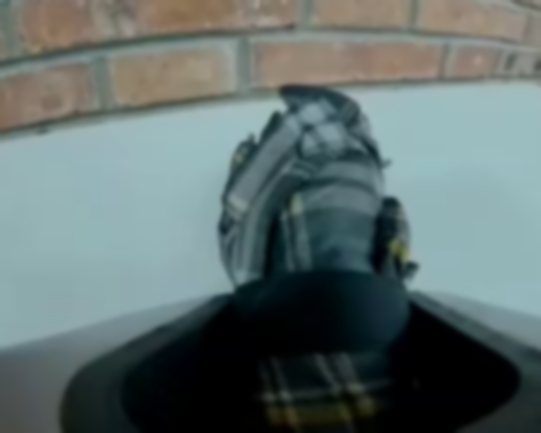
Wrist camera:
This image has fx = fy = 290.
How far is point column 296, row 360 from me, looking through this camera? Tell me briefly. Somewhere near 91 mm.
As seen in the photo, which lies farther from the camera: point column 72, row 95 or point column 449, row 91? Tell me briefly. It's point column 449, row 91.
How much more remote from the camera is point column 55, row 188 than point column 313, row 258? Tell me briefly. Looks like 116 mm.
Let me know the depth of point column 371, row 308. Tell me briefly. Its depth is about 90 mm.
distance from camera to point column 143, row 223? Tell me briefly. 188 mm, roughly.
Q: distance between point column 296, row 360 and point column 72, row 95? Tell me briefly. Estimated: 273 mm.
